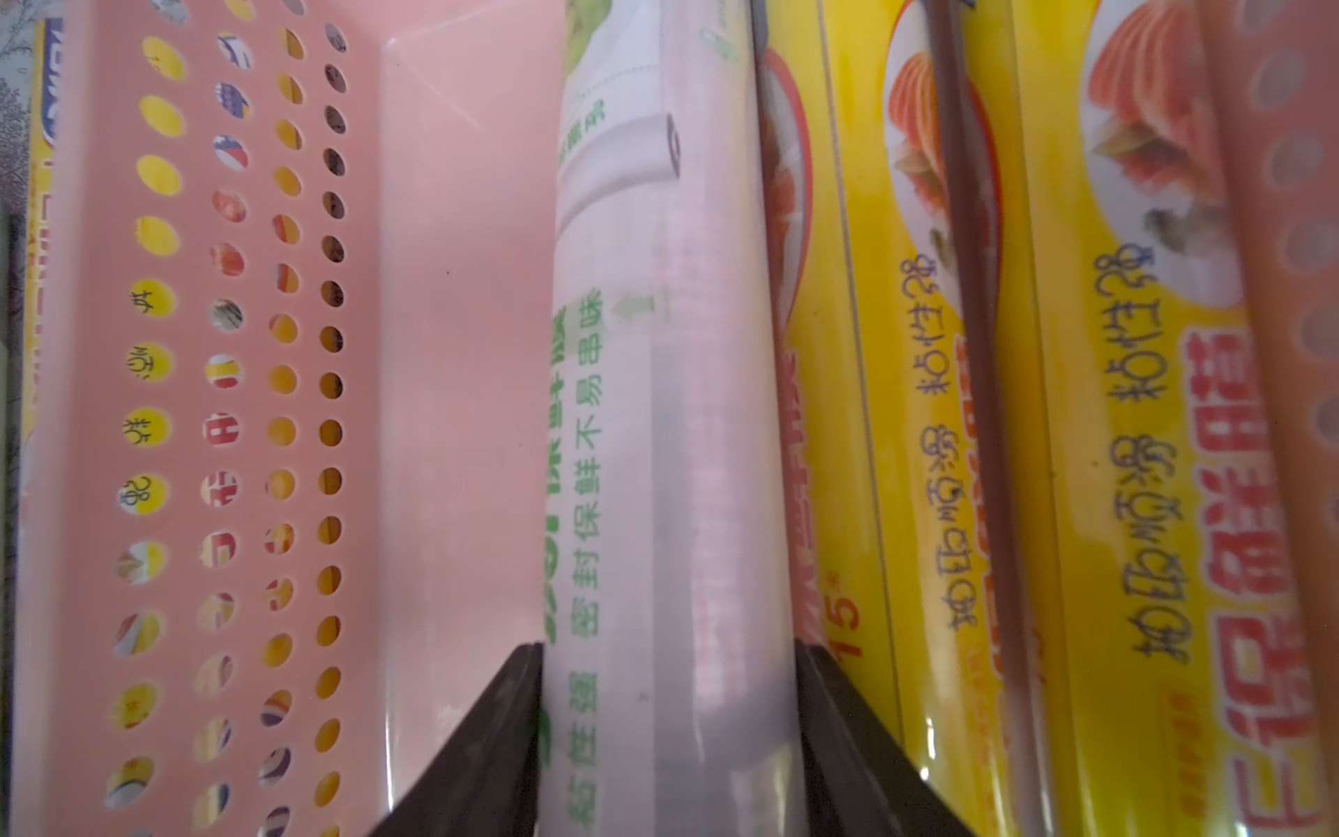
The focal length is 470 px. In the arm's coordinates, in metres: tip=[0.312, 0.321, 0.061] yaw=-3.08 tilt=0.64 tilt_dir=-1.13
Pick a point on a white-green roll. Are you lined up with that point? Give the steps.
White-green roll: pixel (653, 363)
Where the gripper would land if lowered vertically: (664, 679)
Gap right in the picture ≈ 0.001 m
Gap up in the picture ≈ 0.057 m
Picture right, in the arm's axes = (cos(yaw), sin(yaw)) = (cos(-3.08), sin(-3.08)) = (-0.998, -0.062)
Picture up, in the arm's axes = (-sin(yaw), cos(yaw)) = (0.062, -0.998)
Move = gap right × picture right + gap up × picture up = 0.001 × (-0.998, -0.062) + 0.057 × (0.062, -0.998) = (0.003, -0.057) m
Target = tip + move = (0.312, 0.321) + (0.003, -0.057) = (0.315, 0.264) m
Length of the move = √(0.003² + (-0.057)²) = 0.057 m
Lined up (within 0.02 m)? 0.057 ≥ 0.02, so no
